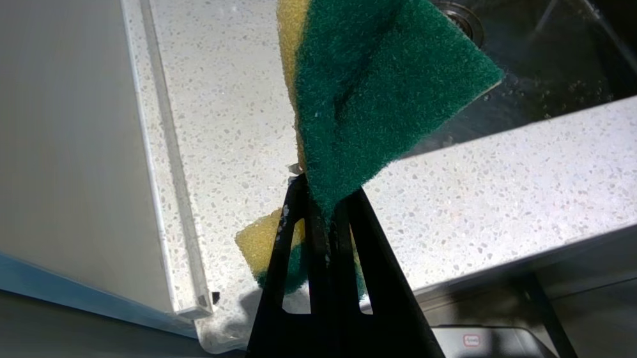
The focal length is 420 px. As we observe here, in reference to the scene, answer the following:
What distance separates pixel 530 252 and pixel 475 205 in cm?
5.0

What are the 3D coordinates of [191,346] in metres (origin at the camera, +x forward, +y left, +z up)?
(0.283, 0.090, -0.118)

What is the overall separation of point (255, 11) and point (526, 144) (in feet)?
0.904

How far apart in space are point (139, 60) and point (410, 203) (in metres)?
0.236

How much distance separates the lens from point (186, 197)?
12.20 inches

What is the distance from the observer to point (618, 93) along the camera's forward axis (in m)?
0.630

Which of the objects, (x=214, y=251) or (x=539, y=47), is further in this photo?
(x=539, y=47)

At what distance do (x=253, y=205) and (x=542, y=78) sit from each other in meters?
0.524

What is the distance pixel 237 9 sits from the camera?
41.3cm

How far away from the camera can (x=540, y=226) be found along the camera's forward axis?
31.8cm

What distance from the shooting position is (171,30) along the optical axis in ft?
1.288

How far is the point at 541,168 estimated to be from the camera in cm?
35.2

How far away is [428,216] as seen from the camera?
31.8cm

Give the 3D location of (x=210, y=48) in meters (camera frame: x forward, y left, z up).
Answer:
(0.388, 0.101, 0.121)

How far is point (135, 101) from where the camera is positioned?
29.5 cm

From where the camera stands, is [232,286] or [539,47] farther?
[539,47]

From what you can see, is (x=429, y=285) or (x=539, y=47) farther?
(x=539, y=47)

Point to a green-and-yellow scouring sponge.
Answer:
[383,90]
